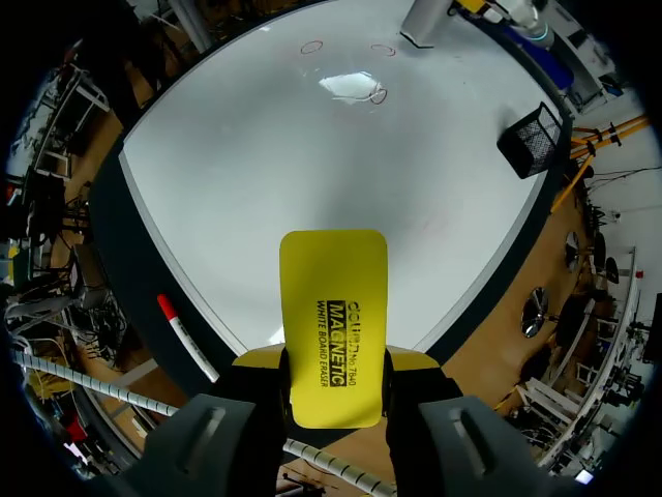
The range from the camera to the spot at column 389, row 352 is 94 millimeters.
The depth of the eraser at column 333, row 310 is 89 millimeters.
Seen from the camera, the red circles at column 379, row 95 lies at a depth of 230 millimeters.
